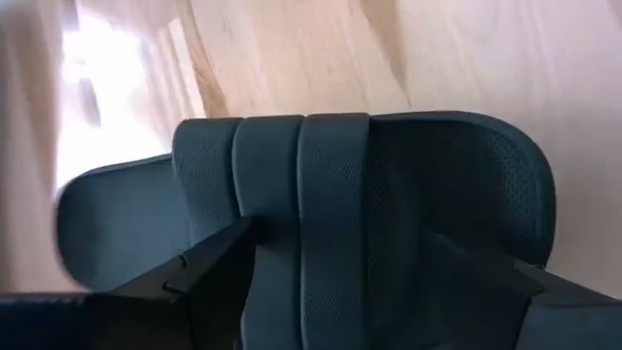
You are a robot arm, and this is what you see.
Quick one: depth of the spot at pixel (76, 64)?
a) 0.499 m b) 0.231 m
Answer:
b) 0.231 m
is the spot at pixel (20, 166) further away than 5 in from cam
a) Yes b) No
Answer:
a) Yes
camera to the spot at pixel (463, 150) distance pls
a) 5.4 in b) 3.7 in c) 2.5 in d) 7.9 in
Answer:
b) 3.7 in
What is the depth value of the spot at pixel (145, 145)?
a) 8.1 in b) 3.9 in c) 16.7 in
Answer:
a) 8.1 in
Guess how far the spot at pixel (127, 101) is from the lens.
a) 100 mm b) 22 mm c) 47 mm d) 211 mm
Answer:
d) 211 mm
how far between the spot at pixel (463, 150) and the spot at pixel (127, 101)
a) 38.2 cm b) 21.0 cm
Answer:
b) 21.0 cm
